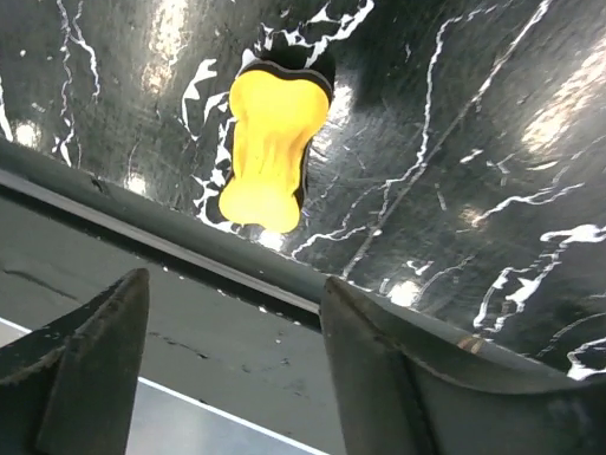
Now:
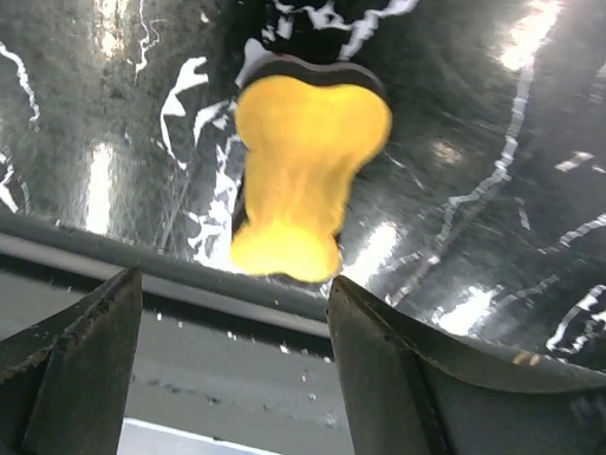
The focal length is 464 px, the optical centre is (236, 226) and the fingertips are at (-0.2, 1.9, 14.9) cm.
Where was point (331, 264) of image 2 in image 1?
[294, 220]
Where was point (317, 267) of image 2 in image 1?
[283, 221]
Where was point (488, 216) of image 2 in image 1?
[416, 198]
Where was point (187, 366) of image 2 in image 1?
[182, 320]
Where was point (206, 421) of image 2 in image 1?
[194, 379]
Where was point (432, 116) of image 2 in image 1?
[368, 113]
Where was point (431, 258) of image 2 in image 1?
[376, 231]
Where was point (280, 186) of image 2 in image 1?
[257, 151]
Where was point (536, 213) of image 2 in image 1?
[450, 197]
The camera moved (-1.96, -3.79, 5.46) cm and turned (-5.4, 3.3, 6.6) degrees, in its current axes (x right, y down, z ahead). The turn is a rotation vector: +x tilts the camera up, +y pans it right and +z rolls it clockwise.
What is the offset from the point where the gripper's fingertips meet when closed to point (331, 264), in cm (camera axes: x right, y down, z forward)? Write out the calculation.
Match in image 1: (294, 220)
Lens distortion: small
Corrected for the turn = (294, 220) rotated by (5.4, -3.3, -6.6) degrees = (264, 171)
Parallax in y = 171 - 264 = -93 px
Pixels from centre = 171 - 226 = -55 px
Depth = (focal length × move down - pixels from centre × move ahead) / parallax = (464 × (-3.79) - (-55) × 5.46) / (-93) = (-1758.56 - (-300.3)) / (-93) = -1458.26 / (-93) = 15.7 cm
Right of the camera = (x - centre x) × depth / focal length = (331 - 236) × 15.7 / 464 = 3.2 cm
Down from the camera = (y - centre y) × depth / focal length = (264 - 226) × 15.7 / 464 = 1.3 cm
From the fingertips = (right, down, depth) - fingertips = (3.2, 1.3, 15.7) - (-0.2, 1.9, 14.9) = (3.4, -0.6, 0.8) cm
Between the fingers? maybe
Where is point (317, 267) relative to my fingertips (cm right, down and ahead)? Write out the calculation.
Match in image 1: (283, 221)
Lens distortion: small
Corrected for the turn = (283, 221) rotated by (5.4, -3.3, -6.6) degrees = (253, 173)
Parallax in y = 173 - 267 = -94 px
Pixels from centre = 173 - 226 = -53 px
Depth = (focal length × move down - pixels from centre × move ahead) / parallax = (464 × (-3.79) - (-53) × 5.46) / (-94) = (-1758.56 - (-289.38)) / (-94) = -1469.18 / (-94) = 15.6 cm
Right of the camera = (x - centre x) × depth / focal length = (317 - 236) × 15.6 / 464 = 2.7 cm
Down from the camera = (y - centre y) × depth / focal length = (267 - 226) × 15.6 / 464 = 1.4 cm
From the fingertips = (right, down, depth) - fingertips = (2.7, 1.4, 15.6) - (-0.2, 1.9, 14.9) = (2.9, -0.5, 0.7) cm
Between the fingers? maybe
